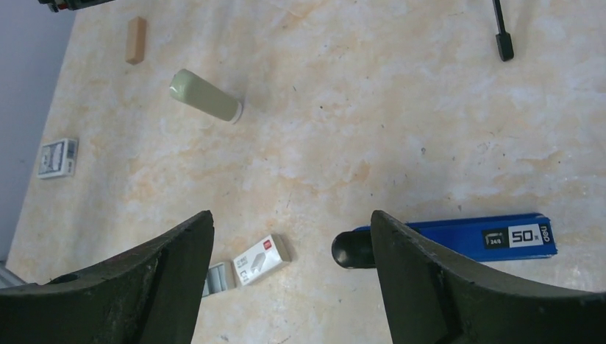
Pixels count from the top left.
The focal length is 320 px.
Between pixel [190, 51] and pixel [123, 259], how far is it? (in inches) 17.2 inches
How far does the camera sit from pixel [123, 259]? (in inches) 3.4 inches
Need the farther of pixel [591, 142] and pixel [240, 201] from the camera. pixel [240, 201]
Can you see whether pixel [103, 68] or pixel [190, 51] is farther from the camera? pixel [103, 68]
Is pixel [237, 56] located more distant from the camera compared to pixel [54, 42]? (Y/N) N
